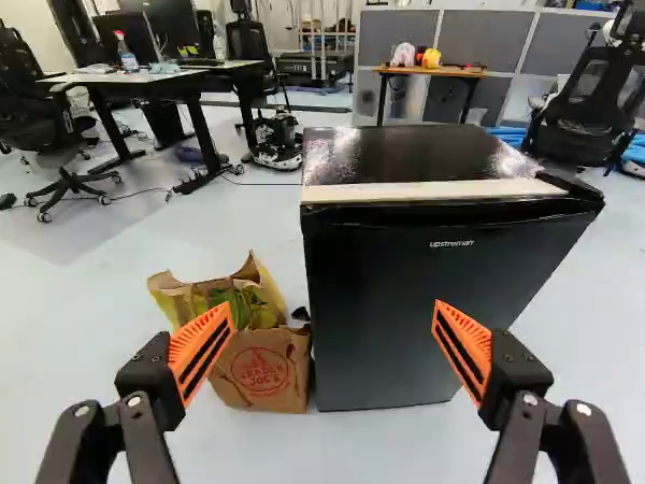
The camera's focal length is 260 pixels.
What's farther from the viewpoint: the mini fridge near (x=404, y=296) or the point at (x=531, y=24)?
the point at (x=531, y=24)

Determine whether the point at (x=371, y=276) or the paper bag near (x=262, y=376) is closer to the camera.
the point at (x=371, y=276)

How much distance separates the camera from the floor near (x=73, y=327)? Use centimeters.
113.8 centimeters

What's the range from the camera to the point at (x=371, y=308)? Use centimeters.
48.0 centimeters

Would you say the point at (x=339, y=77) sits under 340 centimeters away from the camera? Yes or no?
no

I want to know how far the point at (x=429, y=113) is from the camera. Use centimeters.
288.0 centimeters

